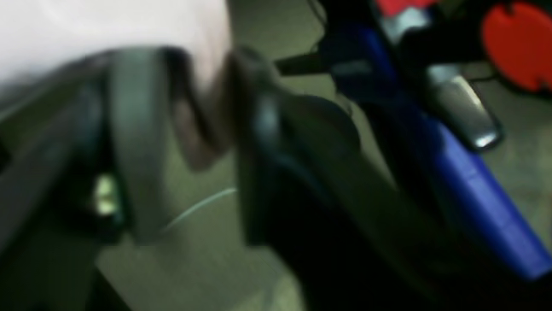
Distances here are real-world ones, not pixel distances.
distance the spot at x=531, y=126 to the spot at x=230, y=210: 617 mm
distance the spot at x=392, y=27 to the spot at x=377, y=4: 10 mm
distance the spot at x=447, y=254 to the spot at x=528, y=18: 63 mm
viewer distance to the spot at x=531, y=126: 1017 mm
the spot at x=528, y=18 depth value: 105 mm
